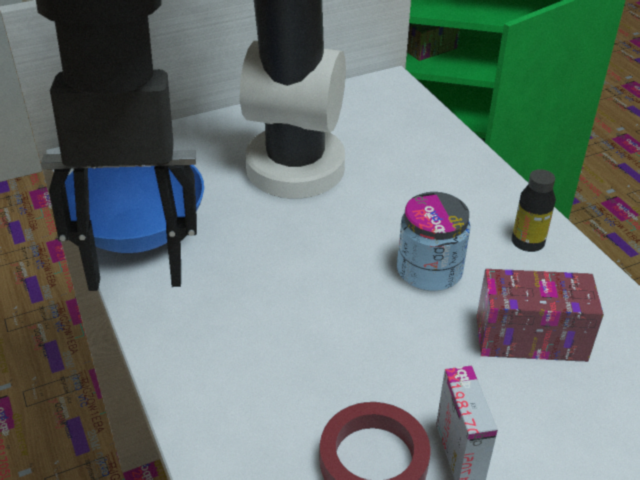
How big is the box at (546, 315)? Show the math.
Real size ≈ 13.4 cm
Edge pixels: (477, 312), (602, 318)
Apparent size = sqrt((602 - 477)^2 + (318 - 312)^2) = 125 px
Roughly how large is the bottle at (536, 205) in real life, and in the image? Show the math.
Real size ≈ 10.9 cm
Edge pixels: (526, 251), (544, 170)
Apparent size = sqrt((544 - 526)^2 + (251 - 170)^2) = 83 px
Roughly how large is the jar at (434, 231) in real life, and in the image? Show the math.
Real size ≈ 11.6 cm
Edge pixels: (427, 289), (439, 192)
Apparent size = sqrt((439 - 427)^2 + (289 - 192)^2) = 98 px
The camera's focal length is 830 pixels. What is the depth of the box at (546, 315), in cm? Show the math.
Depth = focal length * real size / apparent size = 830 * 13.4 / 125 = 89.0 cm
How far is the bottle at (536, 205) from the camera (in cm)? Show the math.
Depth = focal length * real size / apparent size = 830 * 10.9 / 83 = 109.0 cm
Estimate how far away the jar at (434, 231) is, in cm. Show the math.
Depth = focal length * real size / apparent size = 830 * 11.6 / 98 = 98.2 cm
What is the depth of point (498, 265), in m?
1.04
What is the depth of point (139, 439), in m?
1.73
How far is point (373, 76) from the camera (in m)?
1.39
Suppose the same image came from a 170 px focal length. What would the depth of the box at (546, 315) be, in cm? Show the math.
Depth = focal length * real size / apparent size = 170 * 13.4 / 125 = 18.2 cm
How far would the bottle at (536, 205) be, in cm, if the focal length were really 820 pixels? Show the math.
Depth = focal length * real size / apparent size = 820 * 10.9 / 83 = 107.7 cm
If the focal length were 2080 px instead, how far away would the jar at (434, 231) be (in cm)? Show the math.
Depth = focal length * real size / apparent size = 2080 * 11.6 / 98 = 246.2 cm
